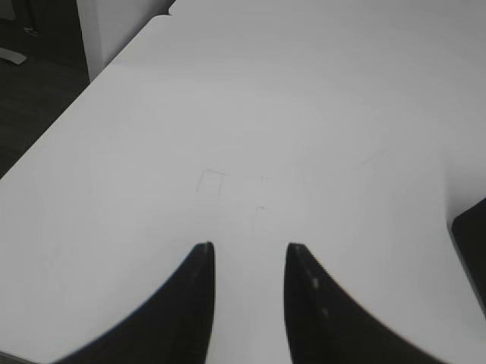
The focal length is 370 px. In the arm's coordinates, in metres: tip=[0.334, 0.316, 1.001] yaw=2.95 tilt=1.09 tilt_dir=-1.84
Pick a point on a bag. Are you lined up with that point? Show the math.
Bag: pixel (471, 236)
Going straight down, the gripper lands: below the picture
Error right in the picture ≈ 0.252 m
Error up in the picture ≈ 0.146 m
Picture right, in the arm's axes = (cos(yaw), sin(yaw)) = (cos(2.95), sin(2.95)) = (-0.982, 0.190)
Picture up, in the arm's axes = (-sin(yaw), cos(yaw)) = (-0.190, -0.982)
Move = error right * picture right + error up * picture up = 0.252 * (-0.982, 0.190) + 0.146 * (-0.190, -0.982) = (-0.275, -0.095) m
Target = tip + move = (0.334, 0.316) + (-0.275, -0.095) = (0.059, 0.221) m
Length of the move = sqrt((-0.275)^2 + (-0.095)^2) = 0.291 m
Lined up (within 0.02 m)? 0.291 >= 0.02, so no
